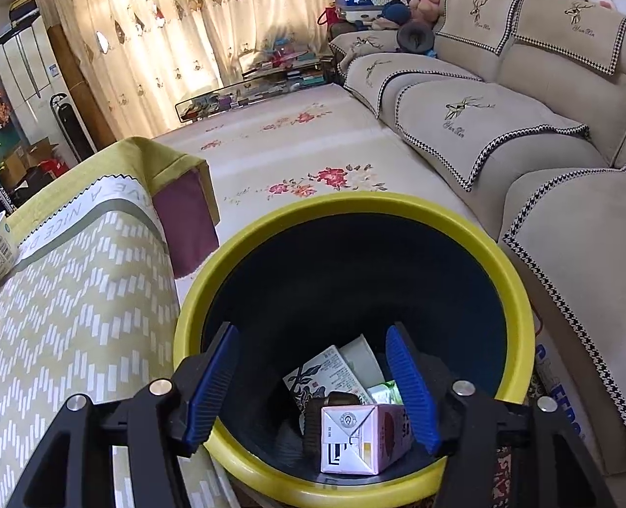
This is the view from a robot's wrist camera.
Judging by eye, the surface at (63,312) is 159 mm from the camera.
Looking at the surface at (320,345) and the surface at (84,222), what sits nearer the lens is the surface at (84,222).
As for the surface at (352,16) and the surface at (255,12), the farther away is the surface at (255,12).
The scene depth at the surface at (209,188) is 559 mm.
The range from the camera to the surface at (107,33) is 1626 mm.
